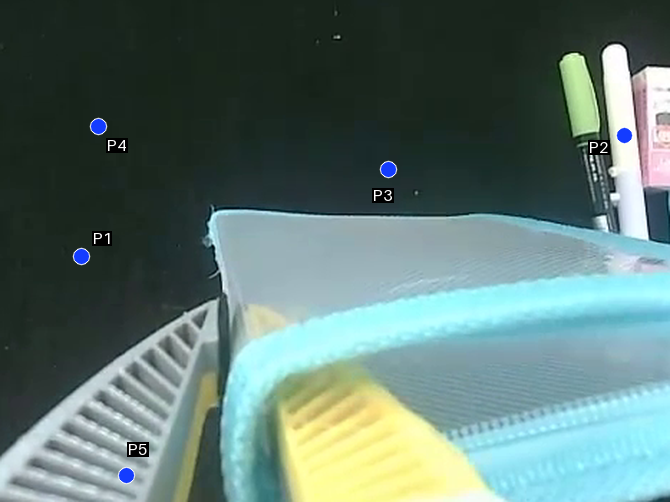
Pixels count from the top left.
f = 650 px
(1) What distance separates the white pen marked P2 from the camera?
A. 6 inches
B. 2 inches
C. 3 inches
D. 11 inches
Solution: D
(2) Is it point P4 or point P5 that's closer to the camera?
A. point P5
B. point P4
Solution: A
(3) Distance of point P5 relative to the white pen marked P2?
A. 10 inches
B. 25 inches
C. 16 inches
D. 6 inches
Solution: A
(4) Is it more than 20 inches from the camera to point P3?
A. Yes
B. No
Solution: B
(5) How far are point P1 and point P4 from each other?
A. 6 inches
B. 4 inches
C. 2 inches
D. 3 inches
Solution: C
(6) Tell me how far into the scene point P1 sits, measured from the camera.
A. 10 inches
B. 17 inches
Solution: A
